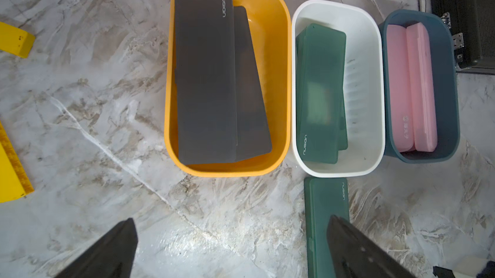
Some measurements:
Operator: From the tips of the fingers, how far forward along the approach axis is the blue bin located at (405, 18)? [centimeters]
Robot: 31.5 cm.
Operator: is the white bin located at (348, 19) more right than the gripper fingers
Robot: Yep.
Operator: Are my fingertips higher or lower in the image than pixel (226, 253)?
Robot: Higher.
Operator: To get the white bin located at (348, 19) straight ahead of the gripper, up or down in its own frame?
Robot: Up.
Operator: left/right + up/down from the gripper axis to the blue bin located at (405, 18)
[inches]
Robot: 11.8 in right / 3.0 in up.
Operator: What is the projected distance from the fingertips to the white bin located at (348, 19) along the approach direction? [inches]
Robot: 11.4 in.
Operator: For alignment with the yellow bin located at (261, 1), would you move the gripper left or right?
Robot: Right.
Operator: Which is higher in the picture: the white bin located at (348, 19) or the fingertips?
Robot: The white bin located at (348, 19).
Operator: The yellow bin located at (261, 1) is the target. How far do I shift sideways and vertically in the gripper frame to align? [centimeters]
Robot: 4.4 cm right / 9.9 cm up.
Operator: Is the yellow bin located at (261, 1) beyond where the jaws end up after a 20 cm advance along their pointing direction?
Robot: Yep.
